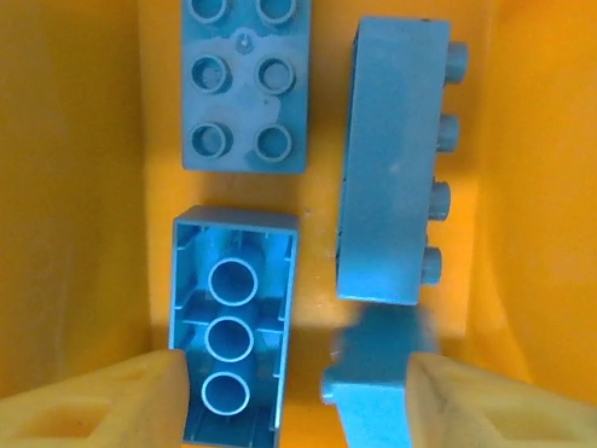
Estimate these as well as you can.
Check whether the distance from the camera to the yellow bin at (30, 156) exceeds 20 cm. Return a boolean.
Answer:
False
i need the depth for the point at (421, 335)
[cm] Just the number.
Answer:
12.7
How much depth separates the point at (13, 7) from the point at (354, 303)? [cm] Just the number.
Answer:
6.2
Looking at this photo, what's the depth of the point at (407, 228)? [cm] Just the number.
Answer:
10.7
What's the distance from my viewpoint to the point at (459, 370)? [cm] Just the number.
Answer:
8.4
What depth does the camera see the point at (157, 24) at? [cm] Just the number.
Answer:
13.0
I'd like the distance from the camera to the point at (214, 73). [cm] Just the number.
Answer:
11.3
